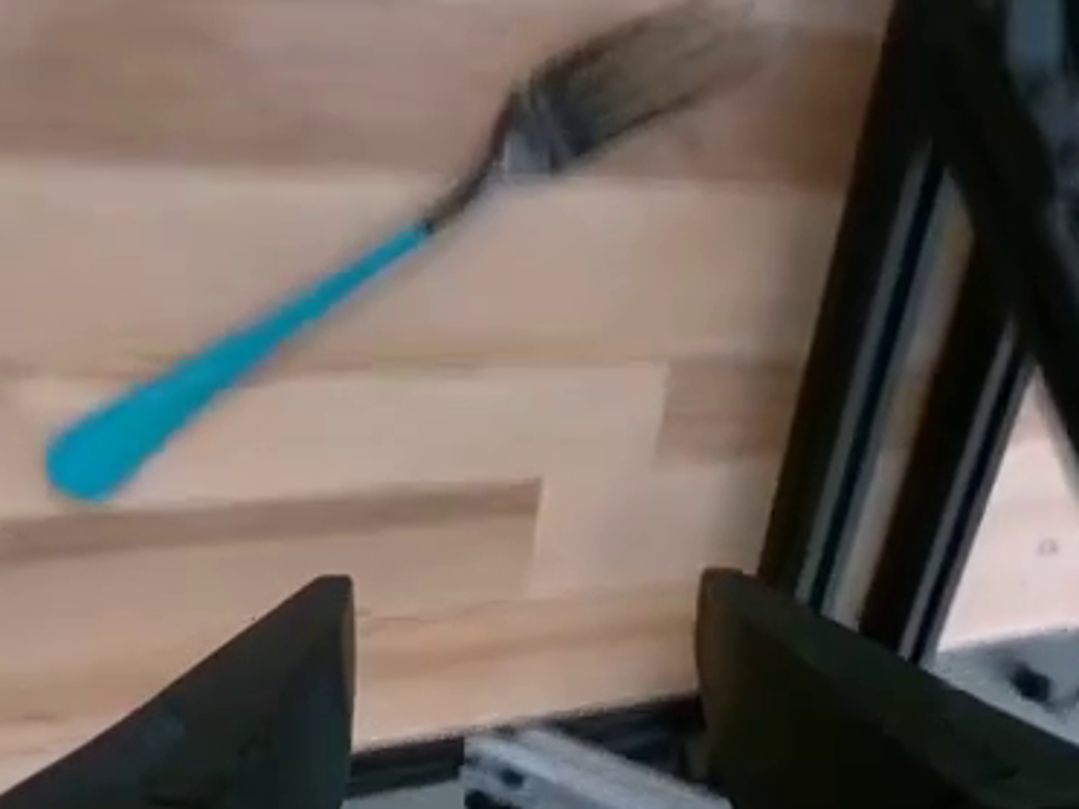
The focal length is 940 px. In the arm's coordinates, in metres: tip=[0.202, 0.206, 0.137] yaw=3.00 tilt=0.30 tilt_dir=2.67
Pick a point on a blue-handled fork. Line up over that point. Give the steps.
Blue-handled fork: at (358, 279)
Spot straight below the gripper: (308, 267)
Offset right in the image ≈ 0.012 m
Offset up in the image ≈ -0.004 m
Image right, in the arm's axes = (cos(yaw), sin(yaw)) = (cos(3.00), sin(3.00)) = (-0.990, 0.141)
Image up, in the arm's axes = (-sin(yaw), cos(yaw)) = (-0.141, -0.990)
Move = offset right × image right + offset up × image up = 0.012 × (-0.990, 0.141) + (-0.004) × (-0.141, -0.990) = (-0.011, 0.006) m
Goal = tip + move = (0.202, 0.206) + (-0.011, 0.006) = (0.191, 0.212) m
Length of the move = √((-0.011)² + 0.006²) = 0.013 m
Already lined up (within 0.02 m)? 0.013 < 0.02, so yes
